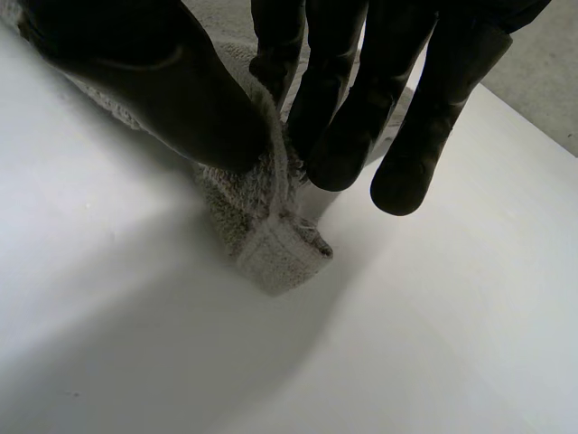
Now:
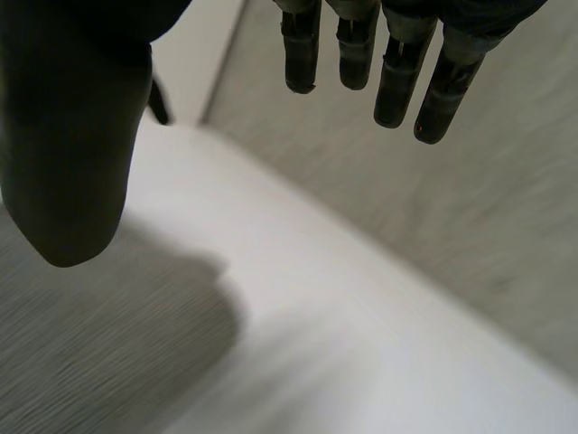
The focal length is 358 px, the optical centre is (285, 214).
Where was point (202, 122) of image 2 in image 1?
out of view
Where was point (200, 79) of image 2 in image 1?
out of view
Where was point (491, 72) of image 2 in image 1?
out of view
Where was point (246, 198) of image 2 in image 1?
out of view
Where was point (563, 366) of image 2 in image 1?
[538, 113]
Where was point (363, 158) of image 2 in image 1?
out of view
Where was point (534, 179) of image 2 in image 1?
out of view
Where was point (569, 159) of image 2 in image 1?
out of view
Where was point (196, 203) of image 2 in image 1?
out of view
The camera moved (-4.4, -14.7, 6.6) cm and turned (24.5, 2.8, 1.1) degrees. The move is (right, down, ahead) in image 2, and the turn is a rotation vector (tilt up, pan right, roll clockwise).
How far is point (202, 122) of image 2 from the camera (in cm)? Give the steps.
In image 1: out of view, so can't triangulate
Depth ≈ 95.4 cm
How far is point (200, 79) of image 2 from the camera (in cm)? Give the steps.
In image 1: out of view, so can't triangulate
Depth ≈ 88.2 cm
